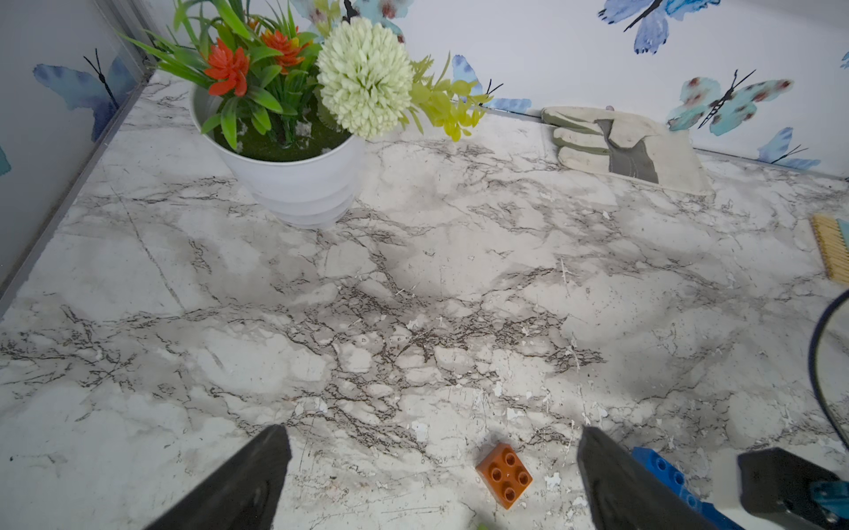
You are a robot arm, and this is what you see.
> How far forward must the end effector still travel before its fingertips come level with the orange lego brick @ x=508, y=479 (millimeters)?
roughly 81 mm
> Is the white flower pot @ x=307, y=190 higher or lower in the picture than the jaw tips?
higher
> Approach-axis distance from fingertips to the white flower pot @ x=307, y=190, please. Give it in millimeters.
roughly 180 mm
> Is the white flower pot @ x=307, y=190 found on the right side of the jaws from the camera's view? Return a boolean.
false
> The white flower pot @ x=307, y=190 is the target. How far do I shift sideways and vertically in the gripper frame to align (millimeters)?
98 mm to the left / 33 mm up
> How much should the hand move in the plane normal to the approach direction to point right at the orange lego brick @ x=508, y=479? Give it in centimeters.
6.5 cm to the right / 16.1 cm down
